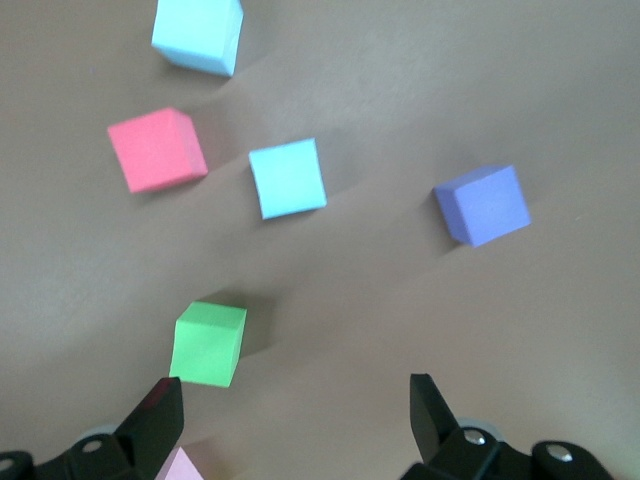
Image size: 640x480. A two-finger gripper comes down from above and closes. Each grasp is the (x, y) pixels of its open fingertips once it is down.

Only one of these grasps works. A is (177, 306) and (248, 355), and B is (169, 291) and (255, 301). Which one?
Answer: A

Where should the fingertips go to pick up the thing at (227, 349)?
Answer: [[172, 335], [247, 347]]

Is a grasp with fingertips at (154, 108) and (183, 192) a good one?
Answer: Yes

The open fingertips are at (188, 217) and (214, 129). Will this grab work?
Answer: No

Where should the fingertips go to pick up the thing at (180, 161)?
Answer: [[146, 108], [172, 198]]

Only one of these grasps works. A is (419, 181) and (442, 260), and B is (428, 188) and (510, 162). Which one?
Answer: B

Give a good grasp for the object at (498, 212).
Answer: [[454, 169], [476, 249]]

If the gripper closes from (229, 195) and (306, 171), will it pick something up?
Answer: No

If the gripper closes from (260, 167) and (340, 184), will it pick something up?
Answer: No

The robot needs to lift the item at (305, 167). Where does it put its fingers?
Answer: [[249, 186], [329, 170]]

